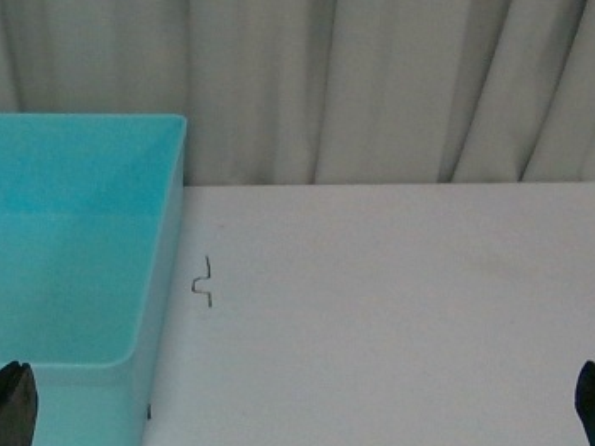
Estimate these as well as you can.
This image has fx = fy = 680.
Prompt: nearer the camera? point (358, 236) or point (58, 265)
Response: point (58, 265)

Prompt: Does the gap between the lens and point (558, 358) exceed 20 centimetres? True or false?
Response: true

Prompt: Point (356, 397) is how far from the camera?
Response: 44.8 centimetres

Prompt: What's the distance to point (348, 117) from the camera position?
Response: 62.4 centimetres

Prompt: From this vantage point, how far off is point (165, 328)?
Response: 49.1 centimetres

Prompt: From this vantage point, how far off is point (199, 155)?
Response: 62.0 centimetres

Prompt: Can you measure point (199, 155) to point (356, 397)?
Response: 27.8 centimetres

